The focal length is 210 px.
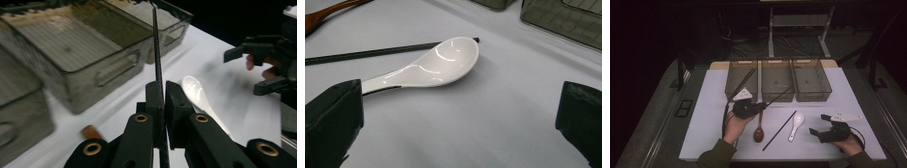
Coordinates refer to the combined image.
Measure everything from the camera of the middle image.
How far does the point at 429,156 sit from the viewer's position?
13.7 cm

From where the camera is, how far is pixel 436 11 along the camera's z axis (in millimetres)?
238

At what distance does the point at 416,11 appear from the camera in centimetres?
24.1

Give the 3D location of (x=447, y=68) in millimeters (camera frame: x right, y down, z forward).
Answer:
(-5, -13, 166)

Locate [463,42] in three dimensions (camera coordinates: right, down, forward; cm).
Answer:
(0.8, -3.4, 17.1)

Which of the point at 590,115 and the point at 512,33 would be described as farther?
the point at 512,33

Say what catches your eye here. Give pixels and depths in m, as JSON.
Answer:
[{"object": "white ceramic spoon", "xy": [436, 65], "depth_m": 0.170}, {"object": "brown wooden spoon", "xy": [306, 21], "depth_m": 0.223}]

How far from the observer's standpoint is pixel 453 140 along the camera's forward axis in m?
0.142

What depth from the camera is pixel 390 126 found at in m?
0.151

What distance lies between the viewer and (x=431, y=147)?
14.0 cm

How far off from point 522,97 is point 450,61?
0.061 meters

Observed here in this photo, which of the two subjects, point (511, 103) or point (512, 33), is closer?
point (511, 103)

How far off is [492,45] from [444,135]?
0.097m

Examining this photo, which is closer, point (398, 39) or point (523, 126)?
point (523, 126)

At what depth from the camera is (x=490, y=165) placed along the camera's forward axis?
0.432 feet

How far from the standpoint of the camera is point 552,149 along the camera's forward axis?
13.6cm

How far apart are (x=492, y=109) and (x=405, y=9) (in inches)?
6.47

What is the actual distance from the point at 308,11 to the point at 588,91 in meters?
0.319
